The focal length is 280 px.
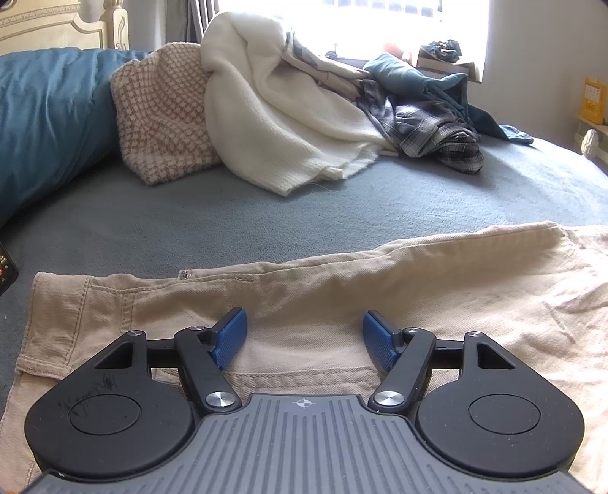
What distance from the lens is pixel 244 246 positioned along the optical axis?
0.23m

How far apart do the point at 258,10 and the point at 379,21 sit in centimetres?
185.1

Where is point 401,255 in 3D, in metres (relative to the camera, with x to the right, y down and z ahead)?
(0.062, 0.004, 0.178)

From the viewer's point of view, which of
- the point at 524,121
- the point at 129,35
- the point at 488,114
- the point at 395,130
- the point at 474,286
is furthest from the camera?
the point at 524,121

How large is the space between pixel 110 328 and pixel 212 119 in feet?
0.96

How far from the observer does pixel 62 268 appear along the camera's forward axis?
197 mm

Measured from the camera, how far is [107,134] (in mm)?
338

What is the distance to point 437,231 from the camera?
0.770ft

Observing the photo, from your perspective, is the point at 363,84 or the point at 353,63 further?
the point at 353,63

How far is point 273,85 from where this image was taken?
38.9 centimetres

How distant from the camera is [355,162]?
1.140 ft

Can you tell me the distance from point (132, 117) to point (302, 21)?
2.10 metres

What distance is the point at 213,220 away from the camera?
0.26m

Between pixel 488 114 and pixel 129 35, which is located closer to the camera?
pixel 488 114

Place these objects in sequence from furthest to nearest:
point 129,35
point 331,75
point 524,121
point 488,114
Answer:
point 524,121, point 129,35, point 488,114, point 331,75

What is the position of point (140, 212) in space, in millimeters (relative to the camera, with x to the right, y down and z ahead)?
(-174, -40, 267)

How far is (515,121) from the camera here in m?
1.21

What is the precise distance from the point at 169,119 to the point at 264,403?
0.43 m

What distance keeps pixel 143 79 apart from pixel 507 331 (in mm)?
542

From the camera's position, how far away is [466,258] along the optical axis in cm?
17.9

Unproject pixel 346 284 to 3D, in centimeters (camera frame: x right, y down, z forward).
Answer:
(2.4, 2.0, 16.7)

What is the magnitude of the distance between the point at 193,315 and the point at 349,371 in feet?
0.29

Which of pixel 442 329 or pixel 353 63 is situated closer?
pixel 442 329
